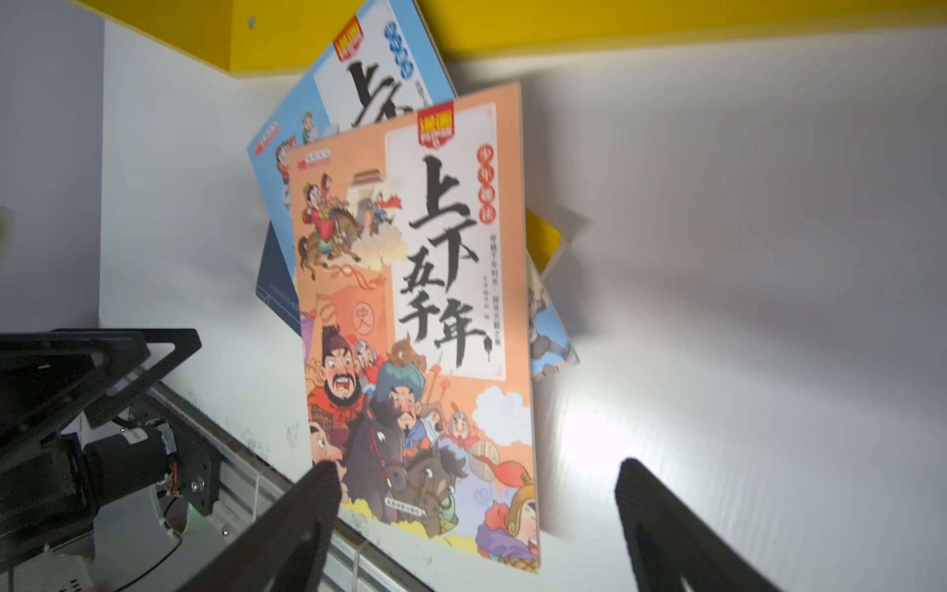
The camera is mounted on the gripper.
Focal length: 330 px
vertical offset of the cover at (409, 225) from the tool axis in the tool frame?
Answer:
3.2 cm up.
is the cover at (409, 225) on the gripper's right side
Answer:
No.
